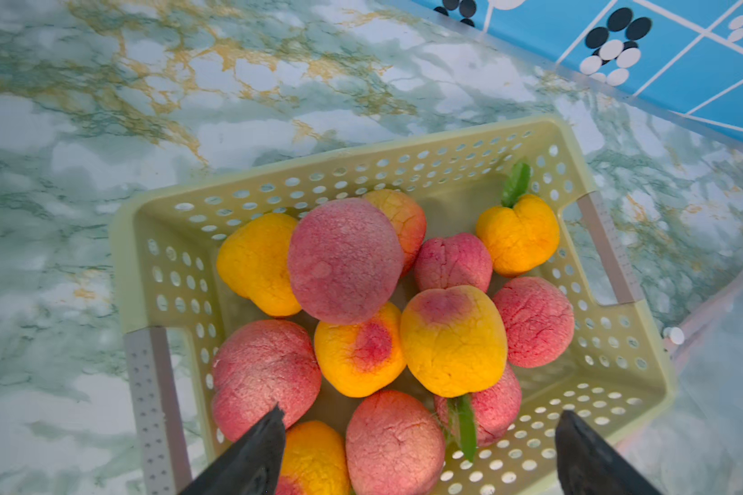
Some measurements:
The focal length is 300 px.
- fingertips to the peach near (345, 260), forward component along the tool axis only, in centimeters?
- It's 8.1 centimeters.
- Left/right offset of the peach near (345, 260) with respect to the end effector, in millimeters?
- For the peach near (345, 260): 37 millimeters left.
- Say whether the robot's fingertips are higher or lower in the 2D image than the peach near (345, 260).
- In the 2D image, the robot's fingertips appear lower than the peach near (345, 260).
